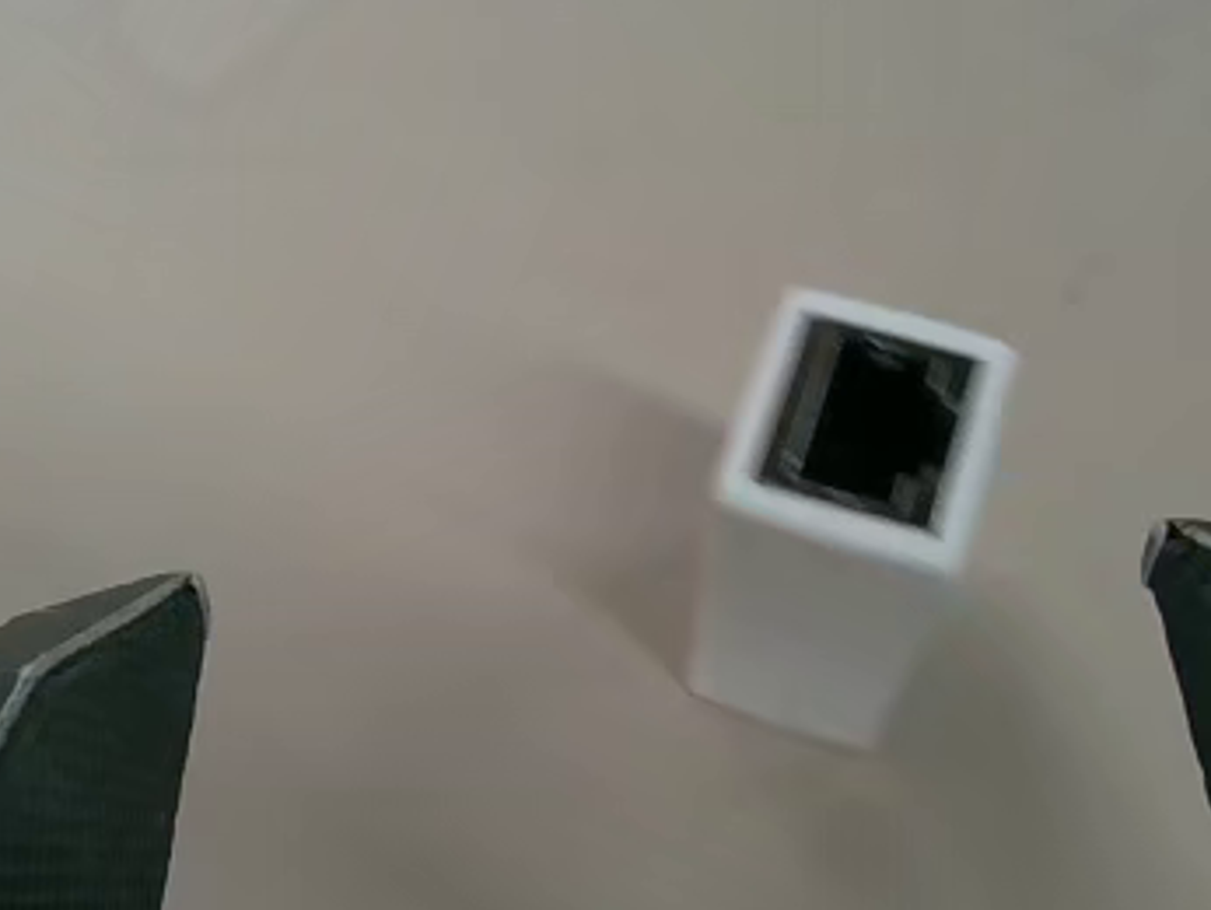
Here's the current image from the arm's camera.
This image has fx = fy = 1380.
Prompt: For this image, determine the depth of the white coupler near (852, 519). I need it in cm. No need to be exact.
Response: 10 centimeters.

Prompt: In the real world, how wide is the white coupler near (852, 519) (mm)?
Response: 20 millimeters.

